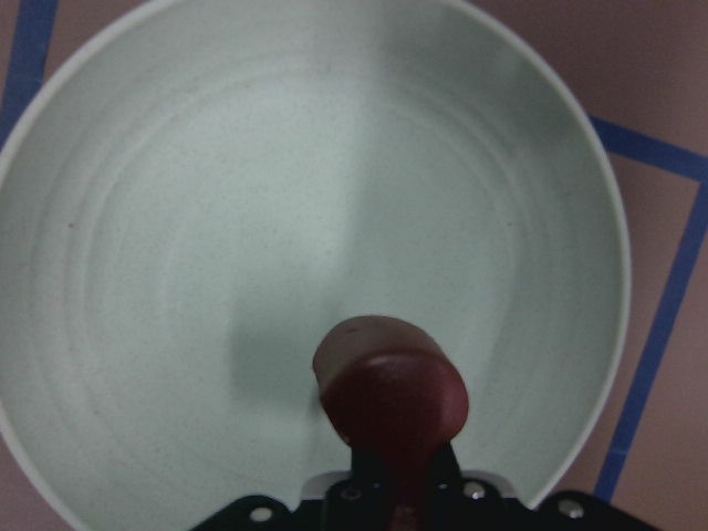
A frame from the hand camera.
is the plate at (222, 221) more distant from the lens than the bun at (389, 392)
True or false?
True
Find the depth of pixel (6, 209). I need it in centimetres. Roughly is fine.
14 centimetres
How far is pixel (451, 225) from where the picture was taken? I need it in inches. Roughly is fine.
7 inches
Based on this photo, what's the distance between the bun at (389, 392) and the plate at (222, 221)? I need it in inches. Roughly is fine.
3 inches
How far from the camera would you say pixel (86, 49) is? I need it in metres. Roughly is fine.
0.13 metres
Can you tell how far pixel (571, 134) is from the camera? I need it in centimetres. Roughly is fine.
16 centimetres
